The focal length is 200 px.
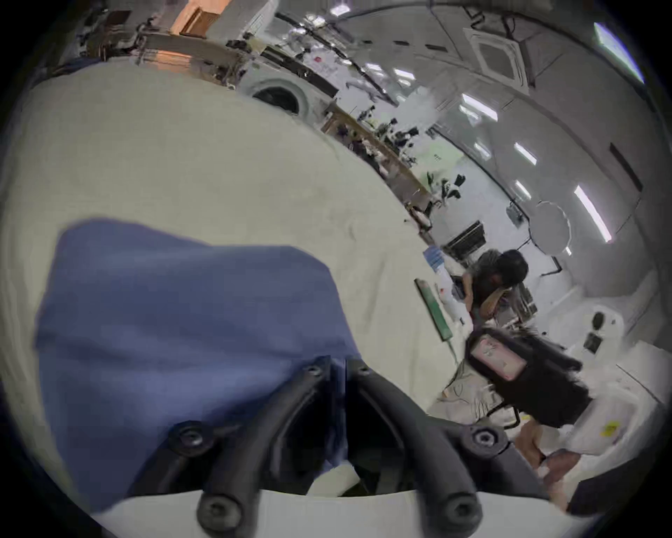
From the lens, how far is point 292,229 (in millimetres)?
252

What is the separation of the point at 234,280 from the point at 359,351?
150 millimetres

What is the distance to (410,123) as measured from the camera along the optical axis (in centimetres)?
503.6

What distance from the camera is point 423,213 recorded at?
3869 mm

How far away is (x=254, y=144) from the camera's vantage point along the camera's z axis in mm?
316

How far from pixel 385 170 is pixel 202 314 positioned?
459.3 cm

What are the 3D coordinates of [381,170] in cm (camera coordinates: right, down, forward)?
(96.9, -213.3, 390.3)

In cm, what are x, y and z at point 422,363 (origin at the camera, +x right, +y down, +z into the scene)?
(14.0, 15.3, 28.3)

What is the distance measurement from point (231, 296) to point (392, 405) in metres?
0.12

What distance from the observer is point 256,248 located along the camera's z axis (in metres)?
0.18

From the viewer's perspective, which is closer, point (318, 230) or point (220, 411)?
point (220, 411)

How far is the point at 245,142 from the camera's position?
0.985 feet

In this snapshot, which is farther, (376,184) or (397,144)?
(397,144)

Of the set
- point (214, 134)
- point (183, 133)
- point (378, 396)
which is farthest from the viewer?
point (214, 134)

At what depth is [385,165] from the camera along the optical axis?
4.07 metres

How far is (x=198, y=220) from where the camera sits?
15.9cm

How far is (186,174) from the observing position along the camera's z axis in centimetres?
17.3

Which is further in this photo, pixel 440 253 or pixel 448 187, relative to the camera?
pixel 448 187

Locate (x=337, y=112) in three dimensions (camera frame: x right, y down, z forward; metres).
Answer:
(0.006, -1.085, 1.099)

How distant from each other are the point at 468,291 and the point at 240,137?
1470mm

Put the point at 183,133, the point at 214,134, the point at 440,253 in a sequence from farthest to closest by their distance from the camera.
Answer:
the point at 440,253
the point at 214,134
the point at 183,133

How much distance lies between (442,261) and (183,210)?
0.78 m

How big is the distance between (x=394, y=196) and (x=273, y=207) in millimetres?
918
